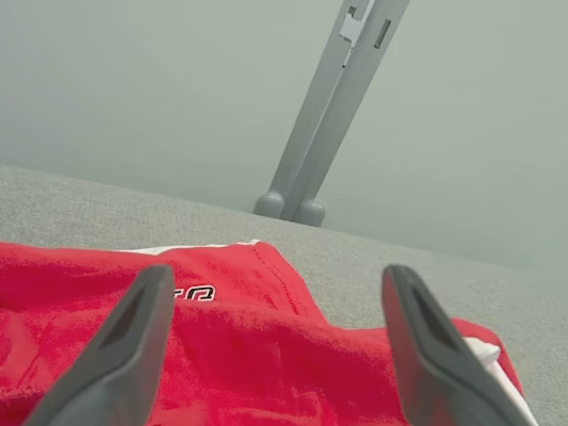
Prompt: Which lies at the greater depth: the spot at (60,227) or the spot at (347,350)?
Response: spot at (60,227)

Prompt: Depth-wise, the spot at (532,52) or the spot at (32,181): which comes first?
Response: spot at (32,181)

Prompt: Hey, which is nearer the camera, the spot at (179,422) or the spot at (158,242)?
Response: spot at (179,422)

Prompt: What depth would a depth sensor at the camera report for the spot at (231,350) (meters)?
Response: 0.230

